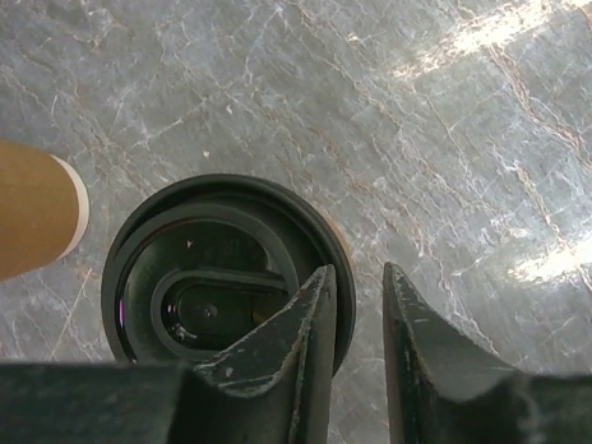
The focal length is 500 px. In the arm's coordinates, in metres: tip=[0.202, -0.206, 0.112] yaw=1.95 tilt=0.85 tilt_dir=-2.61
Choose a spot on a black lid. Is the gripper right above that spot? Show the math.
Black lid: at (217, 250)
Going straight down, the gripper lands at: (397, 242)
Gap right in the image ≈ -0.045 m
Gap up in the image ≈ 0.007 m
Image right, in the arm's axes = (cos(yaw), sin(yaw)) = (cos(1.95), sin(1.95)) = (-0.370, 0.929)
Image up, in the arm's axes = (-sin(yaw), cos(yaw)) = (-0.929, -0.370)
Move = gap right × image right + gap up × image up = -0.045 × (-0.370, 0.929) + 0.007 × (-0.929, -0.370) = (0.010, -0.044) m
New position = tip + move = (0.202, -0.206) + (0.010, -0.044) = (0.212, -0.250) m
Length of the move = √(0.010² + (-0.044)²) = 0.045 m
Lined up (within 0.02 m)? 0.045 ≥ 0.02, so no
